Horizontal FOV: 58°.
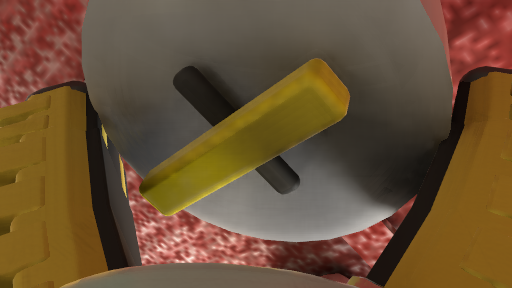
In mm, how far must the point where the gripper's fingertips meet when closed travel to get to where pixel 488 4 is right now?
75

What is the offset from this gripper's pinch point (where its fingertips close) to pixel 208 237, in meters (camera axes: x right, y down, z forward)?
(-0.028, 0.049, 0.114)

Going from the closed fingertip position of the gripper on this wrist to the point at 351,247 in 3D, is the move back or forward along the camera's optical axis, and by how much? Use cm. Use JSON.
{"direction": "forward", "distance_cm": 8.9}

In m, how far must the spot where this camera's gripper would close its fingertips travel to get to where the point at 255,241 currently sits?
0.12

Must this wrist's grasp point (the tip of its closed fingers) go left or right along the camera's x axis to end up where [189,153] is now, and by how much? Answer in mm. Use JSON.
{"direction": "left", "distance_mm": 17}

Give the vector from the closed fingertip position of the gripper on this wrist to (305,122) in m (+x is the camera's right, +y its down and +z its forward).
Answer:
(0.004, -0.002, -0.043)

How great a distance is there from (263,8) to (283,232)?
5.6 centimetres

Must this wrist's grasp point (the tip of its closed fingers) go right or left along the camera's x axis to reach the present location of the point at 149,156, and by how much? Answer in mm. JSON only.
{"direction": "left", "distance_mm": 30}

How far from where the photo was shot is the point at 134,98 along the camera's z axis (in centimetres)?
10.0

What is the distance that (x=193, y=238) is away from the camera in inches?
9.29

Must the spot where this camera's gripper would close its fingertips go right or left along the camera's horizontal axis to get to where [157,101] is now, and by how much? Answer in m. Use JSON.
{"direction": "left", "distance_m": 0.025}

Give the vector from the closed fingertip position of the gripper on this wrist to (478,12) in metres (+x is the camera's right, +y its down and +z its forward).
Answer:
(0.061, -0.037, 0.016)

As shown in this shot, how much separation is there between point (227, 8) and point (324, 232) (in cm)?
5.8

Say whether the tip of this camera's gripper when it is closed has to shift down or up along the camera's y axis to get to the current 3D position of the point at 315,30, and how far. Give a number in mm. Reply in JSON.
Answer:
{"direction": "up", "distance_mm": 18}

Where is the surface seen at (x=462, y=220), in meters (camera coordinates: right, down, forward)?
(0.032, 0.012, 0.070)

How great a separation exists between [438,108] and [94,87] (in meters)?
0.07

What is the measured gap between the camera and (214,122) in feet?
0.29

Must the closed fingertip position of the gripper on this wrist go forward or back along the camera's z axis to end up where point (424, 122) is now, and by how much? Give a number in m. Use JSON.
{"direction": "back", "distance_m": 0.033}

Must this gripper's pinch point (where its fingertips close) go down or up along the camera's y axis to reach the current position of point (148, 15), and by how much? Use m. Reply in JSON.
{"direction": "up", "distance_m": 0.023}

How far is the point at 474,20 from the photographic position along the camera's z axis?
5.34 inches
